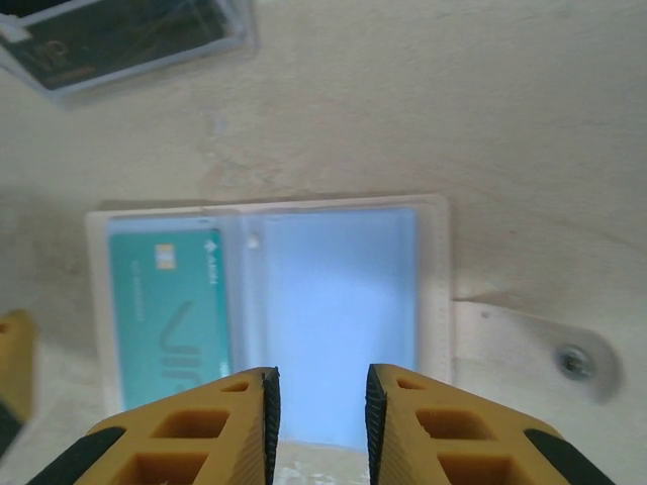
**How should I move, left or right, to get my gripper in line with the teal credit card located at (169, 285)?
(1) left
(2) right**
(1) left

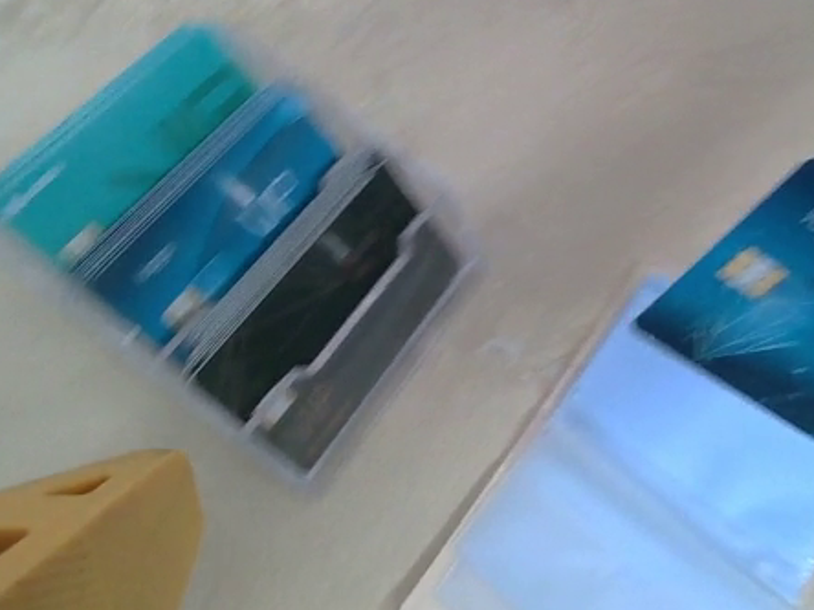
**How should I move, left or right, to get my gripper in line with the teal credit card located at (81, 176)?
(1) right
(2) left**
(2) left

